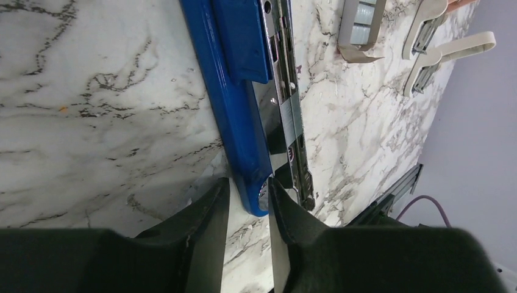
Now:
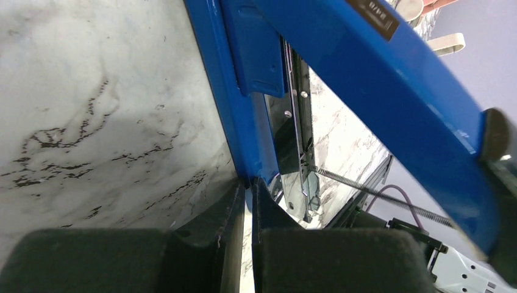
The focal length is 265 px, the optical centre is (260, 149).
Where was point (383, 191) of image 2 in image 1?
[415, 202]
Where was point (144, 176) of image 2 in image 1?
[174, 129]
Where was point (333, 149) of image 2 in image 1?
[353, 143]
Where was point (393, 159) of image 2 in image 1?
[422, 167]
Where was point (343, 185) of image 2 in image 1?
[365, 184]
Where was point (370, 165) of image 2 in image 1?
[395, 169]
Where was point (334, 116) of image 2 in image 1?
[353, 108]
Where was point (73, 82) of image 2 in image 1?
[126, 38]
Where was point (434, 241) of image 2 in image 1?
hidden
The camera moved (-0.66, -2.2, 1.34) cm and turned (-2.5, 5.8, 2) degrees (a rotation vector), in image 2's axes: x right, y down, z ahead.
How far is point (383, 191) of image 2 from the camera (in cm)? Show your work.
Match in image 1: (415, 202)
Lens distortion: small
With the camera's turn undone = (415, 202) rotated by (2.5, -5.8, -2) degrees = (381, 183)
Shift in y = 183 - 191 = -8 px, too small to triangulate
Depth: about 76.2 cm
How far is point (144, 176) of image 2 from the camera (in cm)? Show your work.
Match in image 1: (174, 129)
Lens distortion: small
With the camera's turn undone = (174, 129) rotated by (2.5, -5.8, -2) degrees = (142, 120)
Shift in y = 120 - 176 = -56 px
Pixels from centre = 120 - 149 = -29 px
Depth = (focal length * move down - pixels from centre * move ahead) / shift = (265 * (-2.2) - (-29) * 1.34) / (-56) = (-583 - (-38.86)) / (-56) = -544.14 / (-56) = 9.7 cm
